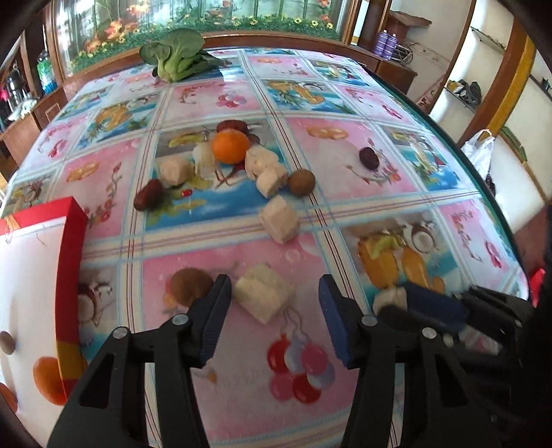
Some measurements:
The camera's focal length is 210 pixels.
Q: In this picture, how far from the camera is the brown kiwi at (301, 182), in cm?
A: Around 15.2 cm.
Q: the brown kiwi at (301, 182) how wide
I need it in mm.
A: Around 23 mm.
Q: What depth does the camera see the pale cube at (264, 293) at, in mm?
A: Around 101 mm.
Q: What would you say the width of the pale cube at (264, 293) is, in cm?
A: Around 2.7 cm.
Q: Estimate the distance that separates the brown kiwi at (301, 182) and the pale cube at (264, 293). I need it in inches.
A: Around 3.4 in.
